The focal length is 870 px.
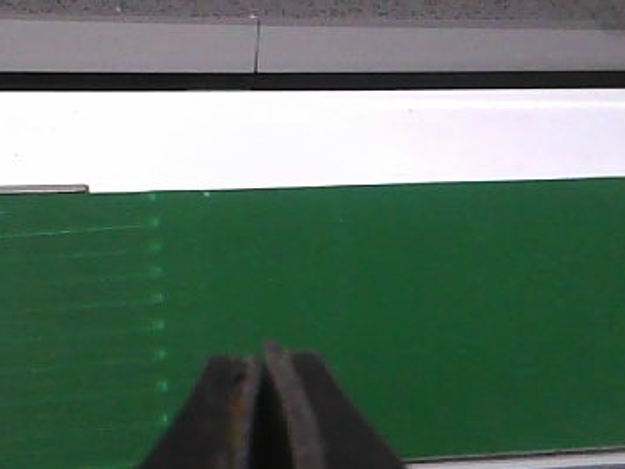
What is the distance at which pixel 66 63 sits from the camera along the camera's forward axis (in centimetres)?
56.4

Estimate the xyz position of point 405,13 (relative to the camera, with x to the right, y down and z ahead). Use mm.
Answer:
(60, -143, 564)

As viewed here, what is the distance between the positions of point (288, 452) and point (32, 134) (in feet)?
1.569

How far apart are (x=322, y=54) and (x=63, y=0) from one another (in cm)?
17.4

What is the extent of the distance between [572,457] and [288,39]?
344 millimetres

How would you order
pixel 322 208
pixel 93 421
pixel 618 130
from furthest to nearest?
pixel 618 130, pixel 322 208, pixel 93 421

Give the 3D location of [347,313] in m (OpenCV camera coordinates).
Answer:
(0.014, 0.032, 0.361)

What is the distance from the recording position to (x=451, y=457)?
1.039ft

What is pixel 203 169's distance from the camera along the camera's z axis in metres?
0.524

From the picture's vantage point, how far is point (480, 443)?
322 millimetres

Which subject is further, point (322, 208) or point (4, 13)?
point (4, 13)

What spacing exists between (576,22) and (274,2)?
0.671ft

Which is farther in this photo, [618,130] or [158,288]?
[618,130]

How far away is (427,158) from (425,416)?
0.840 ft

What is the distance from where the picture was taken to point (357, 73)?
606 mm

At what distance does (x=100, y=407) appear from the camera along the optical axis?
0.315 m

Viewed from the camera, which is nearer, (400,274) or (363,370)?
(363,370)

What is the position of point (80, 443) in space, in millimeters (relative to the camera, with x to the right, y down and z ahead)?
(-81, 73, 303)

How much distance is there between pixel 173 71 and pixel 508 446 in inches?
14.13

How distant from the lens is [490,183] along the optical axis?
431 mm

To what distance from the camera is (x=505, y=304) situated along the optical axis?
37.3 cm

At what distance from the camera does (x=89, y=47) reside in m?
0.556

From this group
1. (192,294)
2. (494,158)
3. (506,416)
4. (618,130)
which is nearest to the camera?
(506,416)
